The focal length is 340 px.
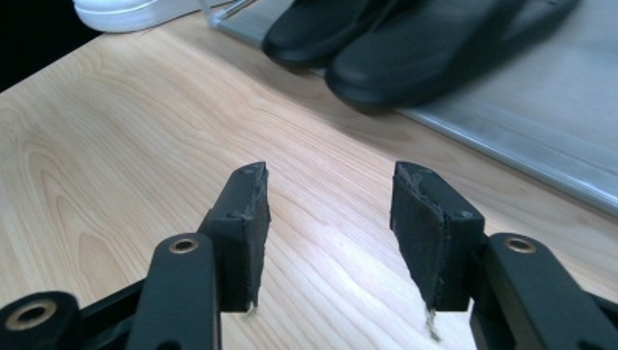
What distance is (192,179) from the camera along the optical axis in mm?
276

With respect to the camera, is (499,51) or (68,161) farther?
(68,161)

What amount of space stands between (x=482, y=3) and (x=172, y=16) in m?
0.394

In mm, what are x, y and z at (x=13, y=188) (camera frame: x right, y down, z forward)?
(-280, 13, 312)

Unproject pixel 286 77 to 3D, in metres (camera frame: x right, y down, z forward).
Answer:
(-0.022, -0.098, 0.335)

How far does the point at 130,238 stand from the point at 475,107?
11.09 inches

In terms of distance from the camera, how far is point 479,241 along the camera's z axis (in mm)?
75

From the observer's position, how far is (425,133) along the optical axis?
0.260 m

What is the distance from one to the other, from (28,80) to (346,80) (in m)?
0.445

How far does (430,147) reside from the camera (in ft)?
0.827

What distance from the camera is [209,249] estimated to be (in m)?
0.068

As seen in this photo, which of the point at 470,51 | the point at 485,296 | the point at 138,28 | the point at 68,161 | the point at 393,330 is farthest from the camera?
the point at 138,28

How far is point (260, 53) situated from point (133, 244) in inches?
9.33

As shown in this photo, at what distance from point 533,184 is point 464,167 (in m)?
0.043

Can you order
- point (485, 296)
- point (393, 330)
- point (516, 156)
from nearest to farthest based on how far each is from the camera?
point (485, 296)
point (393, 330)
point (516, 156)

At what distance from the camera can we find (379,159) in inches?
9.97

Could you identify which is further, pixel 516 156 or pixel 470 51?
pixel 470 51

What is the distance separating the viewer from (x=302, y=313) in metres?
0.197

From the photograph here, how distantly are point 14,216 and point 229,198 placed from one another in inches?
12.52

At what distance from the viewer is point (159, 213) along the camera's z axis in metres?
0.261

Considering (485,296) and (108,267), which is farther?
(108,267)

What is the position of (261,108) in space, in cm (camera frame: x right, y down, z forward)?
(-4.4, -6.2, 31.3)

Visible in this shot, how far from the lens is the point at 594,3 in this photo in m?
0.309
